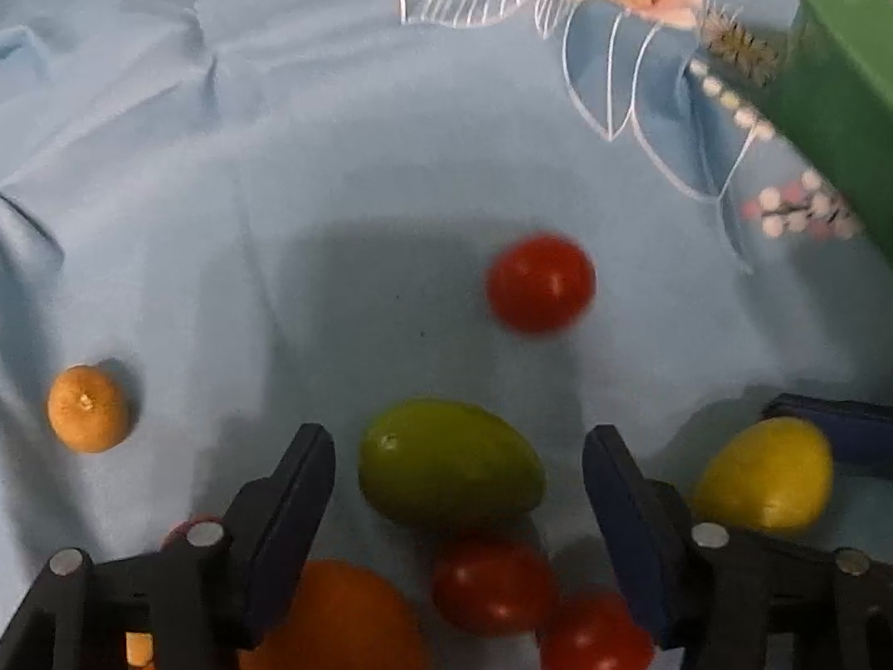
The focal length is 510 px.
What's the biggest dimension of the green fruit at (x=440, y=466)?
A: 0.043m B: 0.022m C: 0.011m D: 0.084m

A

The blue flowered cloth at (x=241, y=98) vs the green fruit at (x=440, y=466), which is nearer the lens?
A: the blue flowered cloth B: the green fruit

B

Can you measure the green bowl at (x=882, y=102) to the yellow-green fruit at (x=772, y=476)?
A: 0.119m B: 0.058m C: 0.243m

A

